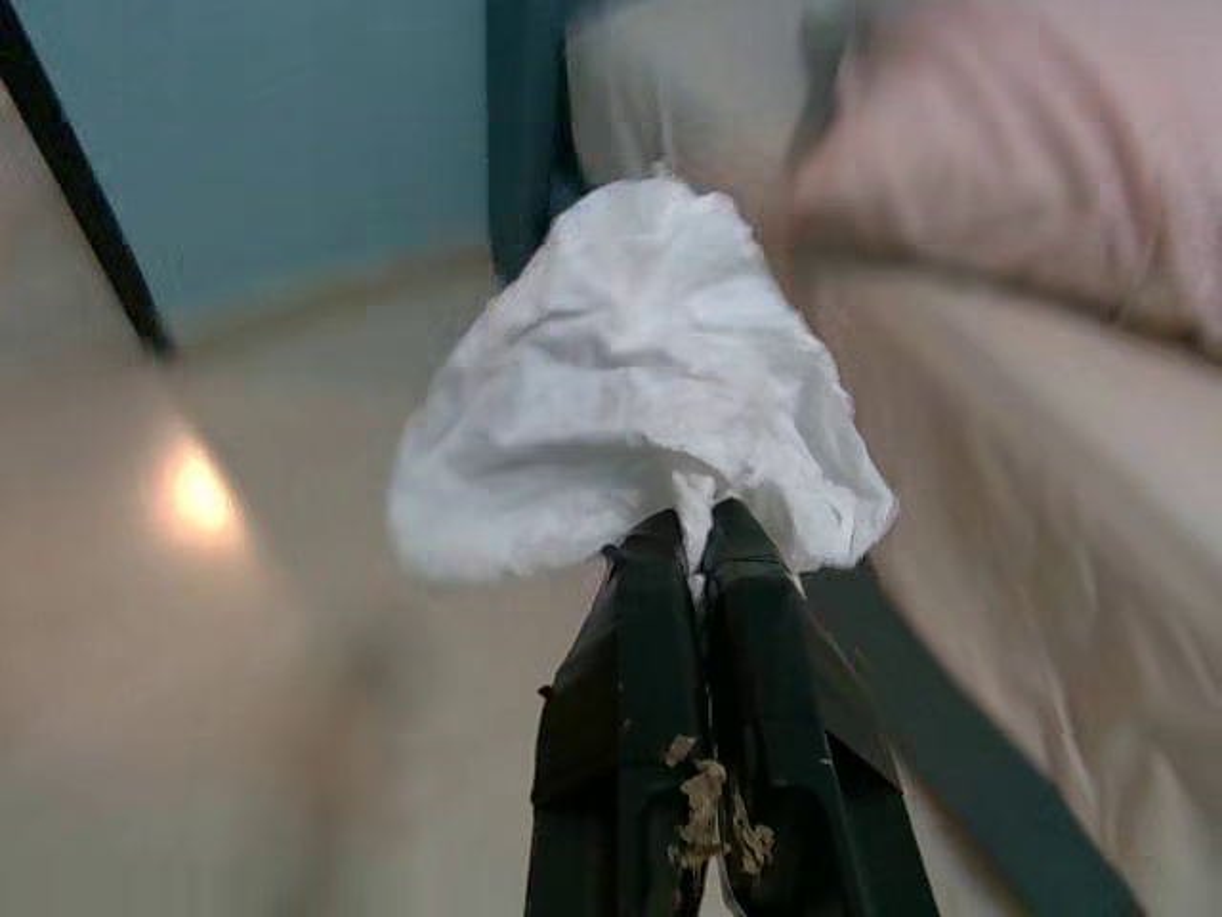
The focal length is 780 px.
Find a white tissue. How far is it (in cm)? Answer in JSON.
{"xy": [642, 377], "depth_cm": 11.5}
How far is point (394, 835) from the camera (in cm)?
75.3
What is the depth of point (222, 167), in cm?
85.9
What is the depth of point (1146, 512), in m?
0.494
